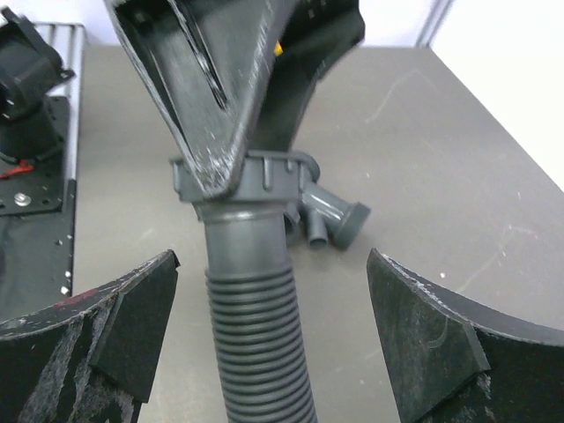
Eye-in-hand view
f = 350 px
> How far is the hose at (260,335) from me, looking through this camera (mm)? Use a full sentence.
Looking through the camera, the hose at (260,335) is about 146 mm away.
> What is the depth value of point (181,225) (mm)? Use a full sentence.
Point (181,225) has a depth from the camera of 397 mm.
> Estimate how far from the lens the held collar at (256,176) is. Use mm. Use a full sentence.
Along the camera's viewing axis, the held collar at (256,176) is 144 mm out.
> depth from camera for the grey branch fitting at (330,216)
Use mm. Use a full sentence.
From the lens, the grey branch fitting at (330,216) is about 385 mm away.
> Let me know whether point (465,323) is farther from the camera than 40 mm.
yes
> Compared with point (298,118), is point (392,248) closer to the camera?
no
